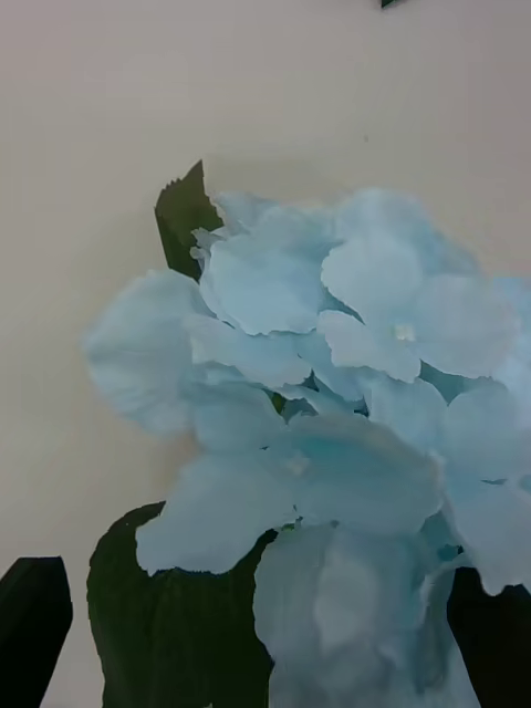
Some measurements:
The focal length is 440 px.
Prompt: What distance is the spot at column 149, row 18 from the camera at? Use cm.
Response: 16.4

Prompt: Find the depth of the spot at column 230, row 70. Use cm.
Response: 16.6

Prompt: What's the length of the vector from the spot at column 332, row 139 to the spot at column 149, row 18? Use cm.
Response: 8.4

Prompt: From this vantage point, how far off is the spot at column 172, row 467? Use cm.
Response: 18.9

